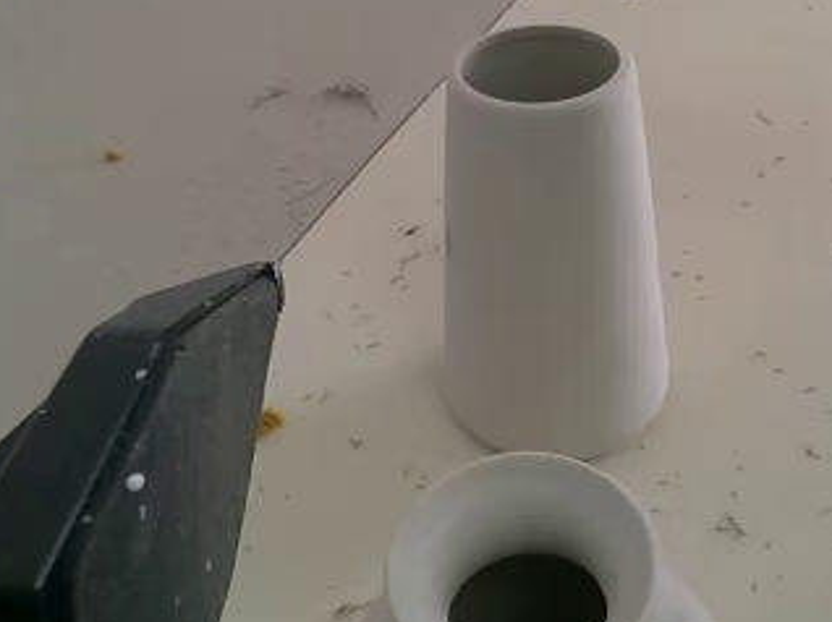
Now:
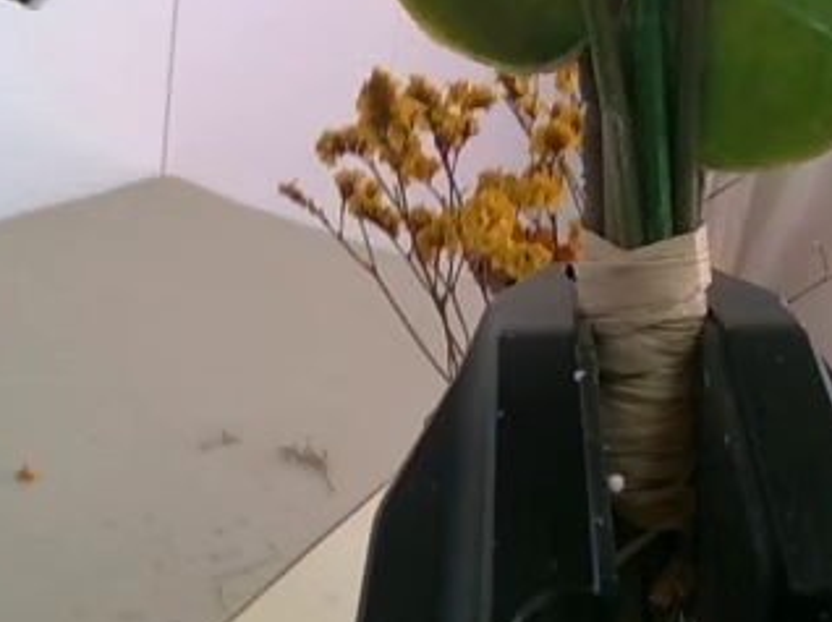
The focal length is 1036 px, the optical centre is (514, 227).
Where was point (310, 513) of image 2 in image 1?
[359, 137]
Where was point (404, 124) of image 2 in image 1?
moved
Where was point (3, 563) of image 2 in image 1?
[110, 225]
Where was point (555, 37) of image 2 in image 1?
moved
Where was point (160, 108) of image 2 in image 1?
out of view
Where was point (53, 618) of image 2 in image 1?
[161, 256]
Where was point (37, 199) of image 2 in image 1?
out of view
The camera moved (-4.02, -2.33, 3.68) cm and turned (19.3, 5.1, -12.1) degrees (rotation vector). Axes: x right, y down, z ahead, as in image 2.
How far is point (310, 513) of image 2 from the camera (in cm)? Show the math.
Match in image 1: (359, 137)
Lens distortion: small
With the camera's turn undone = (359, 137) rotated by (-19.3, -5.1, 12.1) degrees = (244, 448)
Parallax in x = 244 - 310 = -66 px
Pixels from centre = 244 - 514 = -270 px
Depth = (focal length * move right - pixels from centre * move ahead) / parallax = (1036 * (-4.02) - (-270) * 3.68) / (-66) = (-4164.72 - (-993.6)) / (-66) = -3171.12 / (-66) = 48.0 cm
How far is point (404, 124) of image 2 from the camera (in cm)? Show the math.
Match in image 1: it moved, so can't triangulate
Depth: about 24.0 cm
